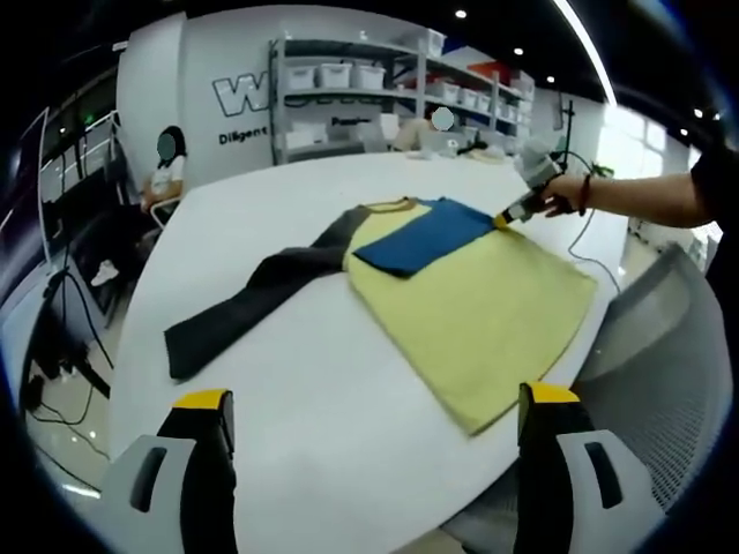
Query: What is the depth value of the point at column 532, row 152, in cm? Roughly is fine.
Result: Roughly 30 centimeters
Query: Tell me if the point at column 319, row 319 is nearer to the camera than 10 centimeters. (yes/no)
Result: No
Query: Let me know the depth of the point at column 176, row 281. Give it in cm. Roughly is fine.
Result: Roughly 30 centimeters
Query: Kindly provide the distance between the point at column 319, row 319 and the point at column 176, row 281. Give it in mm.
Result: Roughly 264 millimeters
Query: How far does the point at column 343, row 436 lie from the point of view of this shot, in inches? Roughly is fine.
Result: Roughly 6 inches
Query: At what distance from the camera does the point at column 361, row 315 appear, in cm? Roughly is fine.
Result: Roughly 26 centimeters
